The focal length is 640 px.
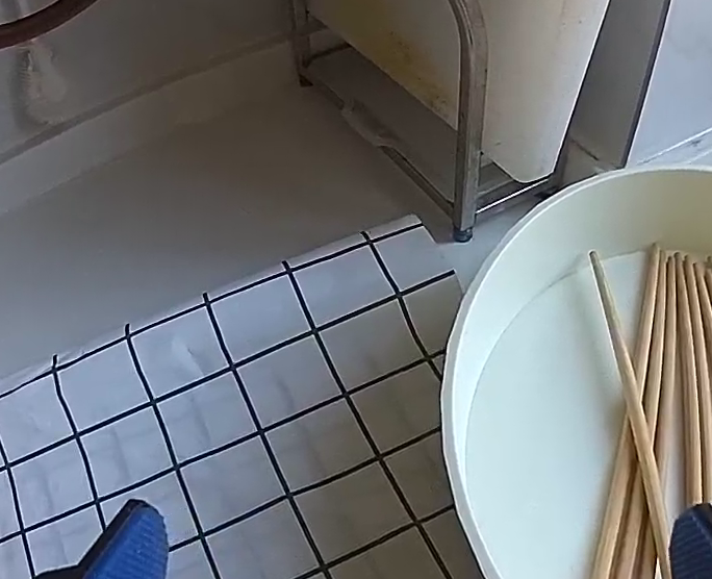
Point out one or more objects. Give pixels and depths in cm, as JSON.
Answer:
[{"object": "checked cloth", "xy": [128, 466], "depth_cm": 30.2}]

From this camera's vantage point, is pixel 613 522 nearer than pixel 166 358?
Yes

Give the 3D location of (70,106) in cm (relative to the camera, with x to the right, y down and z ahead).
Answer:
(-20.8, -13.3, 41.6)

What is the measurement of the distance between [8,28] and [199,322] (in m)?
0.205

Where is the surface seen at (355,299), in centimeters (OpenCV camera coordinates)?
(0.0, 0.5, 33.2)

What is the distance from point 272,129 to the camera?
46.6 cm

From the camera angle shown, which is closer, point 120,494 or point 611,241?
point 120,494

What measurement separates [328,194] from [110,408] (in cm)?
19.6

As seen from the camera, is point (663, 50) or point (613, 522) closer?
point (613, 522)

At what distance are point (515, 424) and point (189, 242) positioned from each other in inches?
9.30

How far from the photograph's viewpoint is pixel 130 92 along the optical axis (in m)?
0.438

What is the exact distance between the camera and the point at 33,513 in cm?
28.7

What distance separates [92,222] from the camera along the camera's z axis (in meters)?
0.421

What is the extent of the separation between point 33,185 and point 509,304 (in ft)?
1.180

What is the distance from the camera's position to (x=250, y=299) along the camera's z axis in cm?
33.2

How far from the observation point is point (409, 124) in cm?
42.1

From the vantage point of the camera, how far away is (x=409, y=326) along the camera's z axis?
1.095 feet

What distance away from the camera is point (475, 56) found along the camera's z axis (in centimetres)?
28.3
